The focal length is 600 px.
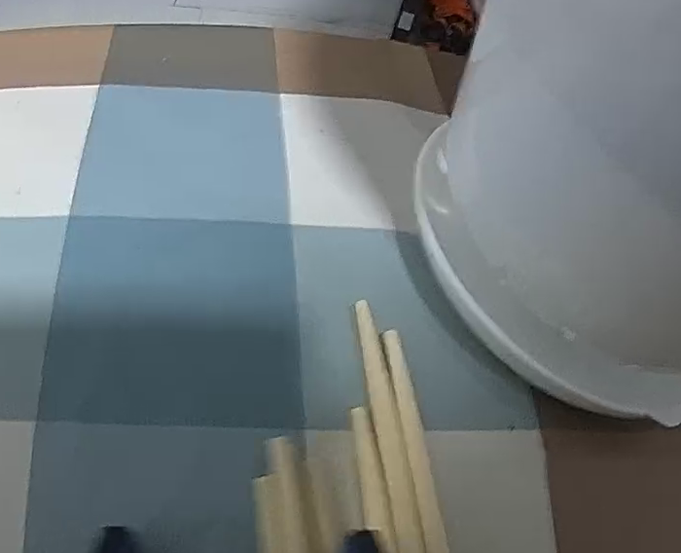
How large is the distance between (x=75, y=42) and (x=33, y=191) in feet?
0.272

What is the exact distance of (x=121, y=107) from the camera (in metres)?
0.187

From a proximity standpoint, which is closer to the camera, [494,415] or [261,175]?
[494,415]

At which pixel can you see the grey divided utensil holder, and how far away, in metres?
(627,175), 0.103 metres

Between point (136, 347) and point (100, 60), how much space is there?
0.123m

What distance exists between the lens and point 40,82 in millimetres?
189

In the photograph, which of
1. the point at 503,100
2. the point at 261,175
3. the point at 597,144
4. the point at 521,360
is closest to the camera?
the point at 597,144

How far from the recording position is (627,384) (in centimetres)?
14.1

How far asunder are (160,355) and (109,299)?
0.021m

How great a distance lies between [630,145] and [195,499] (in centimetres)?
11.4

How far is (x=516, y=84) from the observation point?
0.120m

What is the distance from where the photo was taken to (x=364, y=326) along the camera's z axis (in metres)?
0.156

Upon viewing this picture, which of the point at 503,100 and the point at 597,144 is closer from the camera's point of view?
the point at 597,144

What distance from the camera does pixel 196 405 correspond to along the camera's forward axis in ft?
0.439

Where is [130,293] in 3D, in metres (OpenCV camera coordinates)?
(-0.053, 0.003, 0.147)

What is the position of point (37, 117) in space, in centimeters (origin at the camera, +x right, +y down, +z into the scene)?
(-9.7, -5.8, 17.8)

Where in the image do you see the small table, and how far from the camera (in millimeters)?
(140, 175), 171 millimeters

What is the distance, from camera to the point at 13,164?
16.4 centimetres

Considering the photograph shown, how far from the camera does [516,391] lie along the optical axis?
0.517 feet
